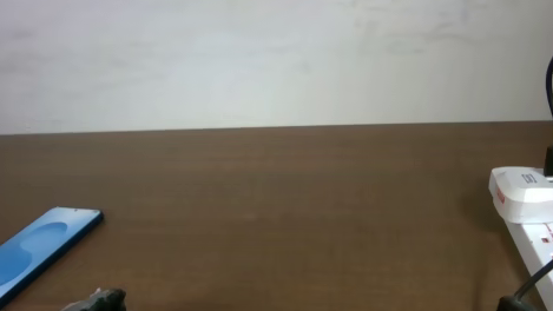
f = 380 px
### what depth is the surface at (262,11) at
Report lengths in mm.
568

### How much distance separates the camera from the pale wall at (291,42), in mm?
581

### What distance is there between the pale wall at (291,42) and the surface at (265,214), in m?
0.283

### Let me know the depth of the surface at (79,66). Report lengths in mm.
668

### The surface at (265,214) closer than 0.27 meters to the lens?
nope

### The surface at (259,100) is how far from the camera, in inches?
25.0

